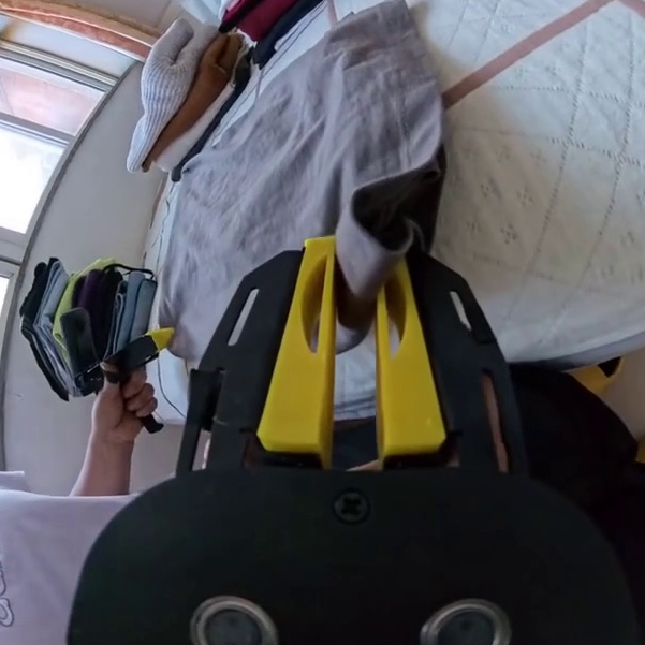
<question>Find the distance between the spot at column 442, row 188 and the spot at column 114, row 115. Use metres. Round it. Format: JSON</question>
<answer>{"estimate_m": 1.93}</answer>
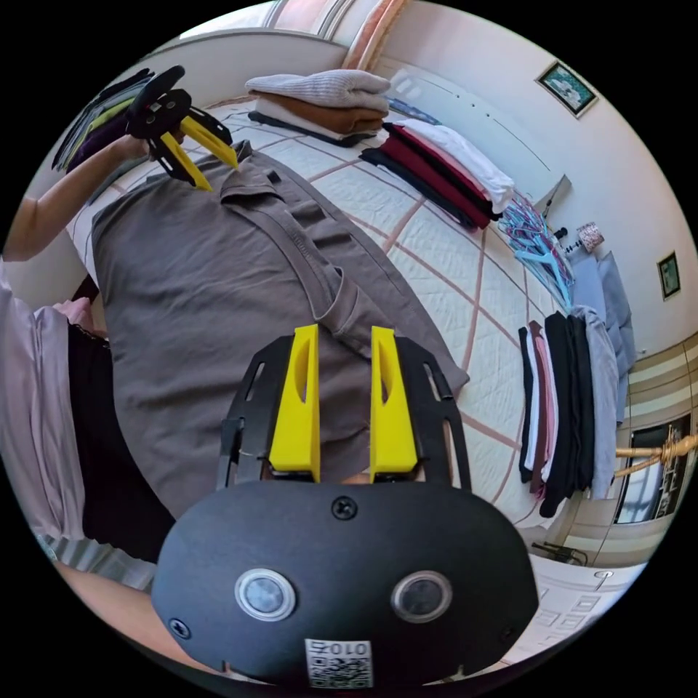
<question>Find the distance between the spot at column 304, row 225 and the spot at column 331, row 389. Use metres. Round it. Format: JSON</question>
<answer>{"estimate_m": 0.22}</answer>
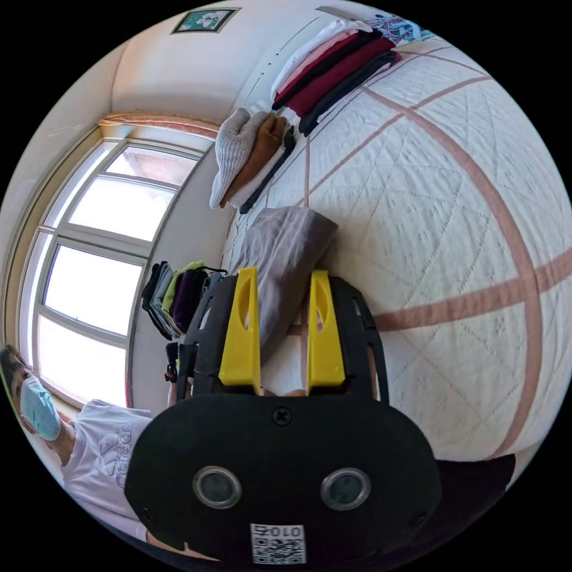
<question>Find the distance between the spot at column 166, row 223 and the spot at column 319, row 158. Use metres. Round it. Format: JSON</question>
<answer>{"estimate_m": 1.34}</answer>
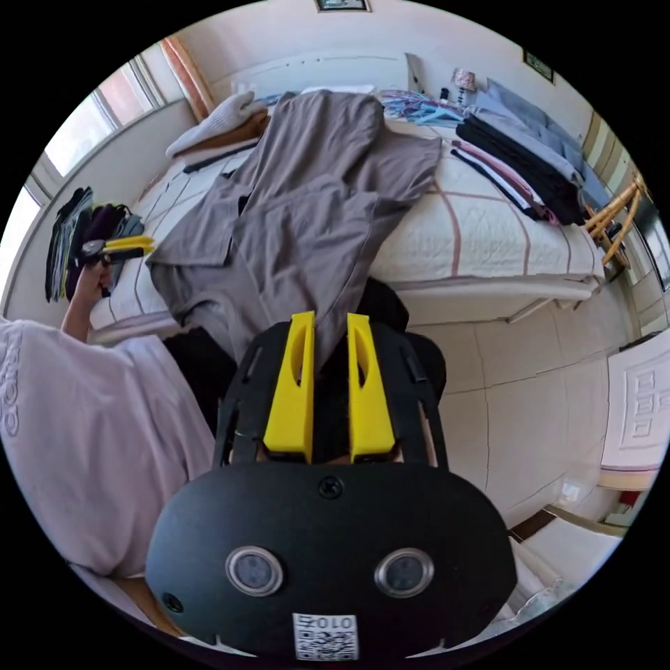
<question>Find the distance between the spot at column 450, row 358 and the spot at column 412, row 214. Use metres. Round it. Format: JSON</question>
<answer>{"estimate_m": 0.70}</answer>
